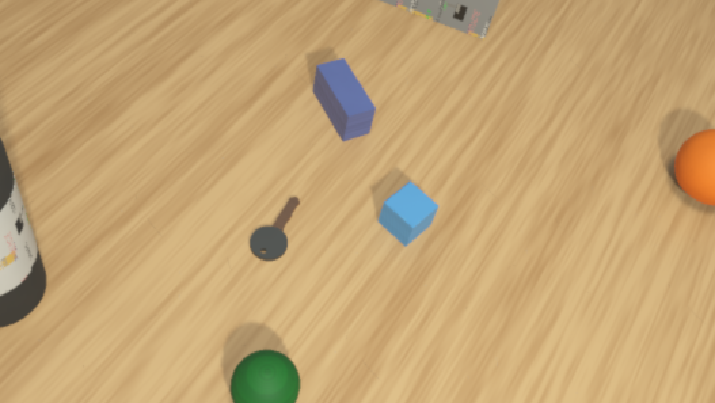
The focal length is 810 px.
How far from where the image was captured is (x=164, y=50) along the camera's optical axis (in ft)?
2.21

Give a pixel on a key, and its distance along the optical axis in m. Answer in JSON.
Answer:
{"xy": [273, 235], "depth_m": 0.588}

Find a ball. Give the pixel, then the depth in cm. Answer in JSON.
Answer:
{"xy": [265, 386], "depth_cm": 48.7}

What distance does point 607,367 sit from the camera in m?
0.57

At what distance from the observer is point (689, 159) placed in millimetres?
639

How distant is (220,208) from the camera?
59.8cm

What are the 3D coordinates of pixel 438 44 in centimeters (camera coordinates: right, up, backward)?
(7.4, 14.3, -72.6)

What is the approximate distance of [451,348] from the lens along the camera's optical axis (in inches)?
22.17

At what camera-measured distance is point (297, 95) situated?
2.190ft

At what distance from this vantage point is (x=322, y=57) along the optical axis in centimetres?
69.5

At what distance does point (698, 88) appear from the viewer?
746mm

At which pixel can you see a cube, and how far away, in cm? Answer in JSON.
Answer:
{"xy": [407, 213], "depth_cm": 58.4}
